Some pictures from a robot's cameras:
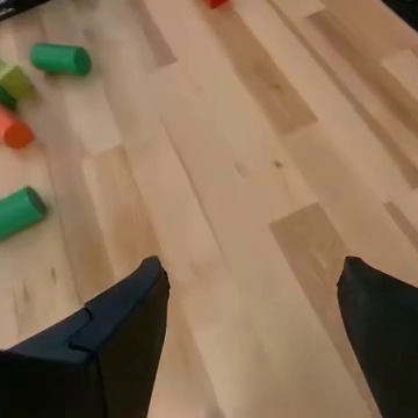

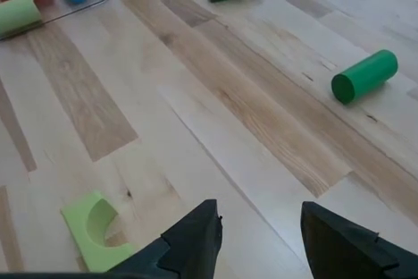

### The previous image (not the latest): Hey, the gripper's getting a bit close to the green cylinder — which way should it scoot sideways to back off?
Right.

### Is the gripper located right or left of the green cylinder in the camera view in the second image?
Left.

